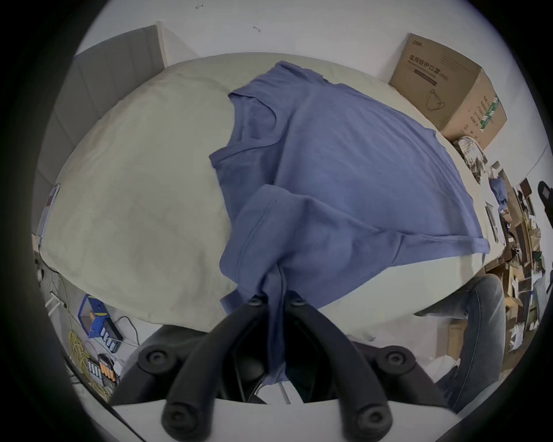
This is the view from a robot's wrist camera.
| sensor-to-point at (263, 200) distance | 140 mm |
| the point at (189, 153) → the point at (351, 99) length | 381 mm |
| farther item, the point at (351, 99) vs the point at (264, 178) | The point at (351, 99) |
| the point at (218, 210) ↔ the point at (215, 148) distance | 96 mm |
